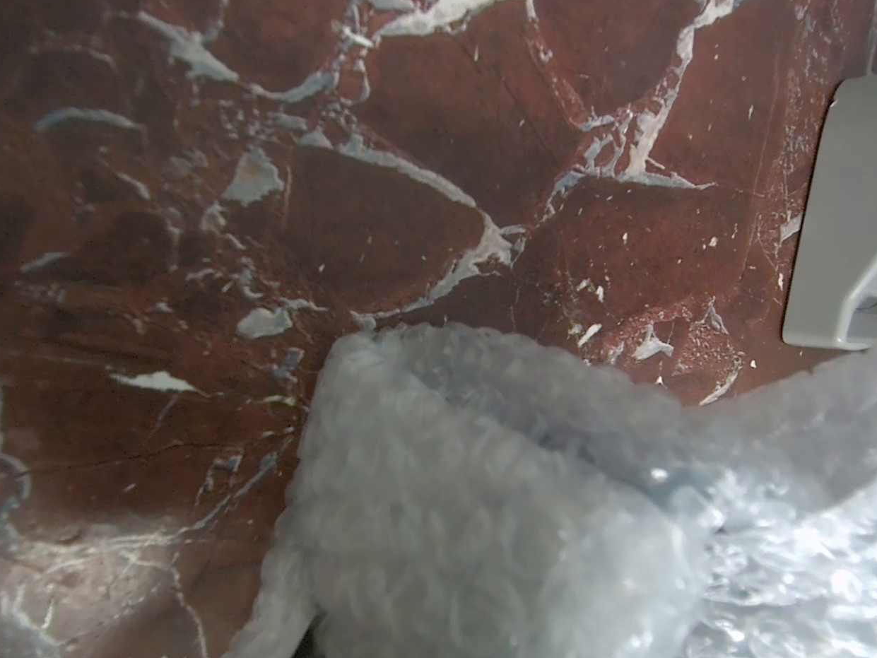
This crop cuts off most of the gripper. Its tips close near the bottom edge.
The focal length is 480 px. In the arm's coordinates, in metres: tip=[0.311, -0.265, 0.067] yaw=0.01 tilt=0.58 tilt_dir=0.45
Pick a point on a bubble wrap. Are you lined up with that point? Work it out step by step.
Bubble wrap: at (511, 610)
Going straight down, the gripper lands at: (318, 514)
Offset right in the image ≈ 0.000 m
Offset up in the image ≈ 0.024 m (measured in the arm's xy plane; from this camera angle, the point appears below the landing spot)
Image right, in the arm's axes = (cos(yaw), sin(yaw)) = (cos(0.01), sin(0.01)) = (1.000, 0.010)
Image up, in the arm's axes = (-sin(yaw), cos(yaw)) = (-0.010, 1.000)
Move = offset right × image right + offset up × image up = 0.000 × (1.000, 0.010) + 0.024 × (-0.010, 1.000) = (0.000, 0.024) m
New position = tip + move = (0.311, -0.265) + (0.000, 0.024) = (0.311, -0.241) m
Distance to move = √(0.000² + 0.024²) = 0.024 m
Lined up (within 0.02 m)? 0.024 ≥ 0.02, so no
